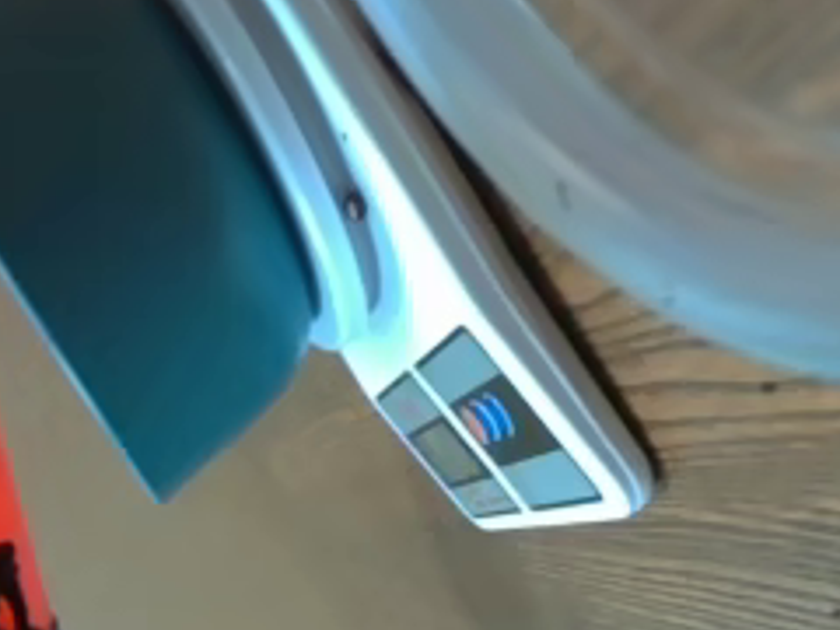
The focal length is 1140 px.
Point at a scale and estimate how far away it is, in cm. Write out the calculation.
Pixel: (159, 127)
Endpoints: (79, 383), (441, 144)
Apparent size = √((441 - 79)² + (383 - 144)²) = 434 px
Actual size ≈ 9.8 cm
Distance = focal length × actual size / apparent size = 1140 × 9.8 / 434 = 25.7 cm
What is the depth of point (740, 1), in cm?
16.4
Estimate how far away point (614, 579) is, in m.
0.360
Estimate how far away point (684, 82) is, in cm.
18.6
